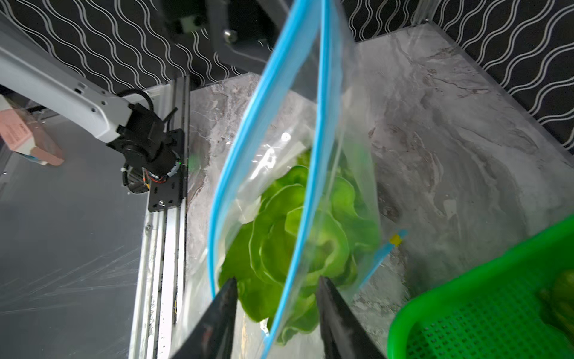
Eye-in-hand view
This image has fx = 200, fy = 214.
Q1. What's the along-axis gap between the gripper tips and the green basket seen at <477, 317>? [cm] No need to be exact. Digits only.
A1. 11

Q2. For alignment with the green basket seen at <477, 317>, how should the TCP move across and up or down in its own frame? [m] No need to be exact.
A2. 0.28 right, 0.20 down

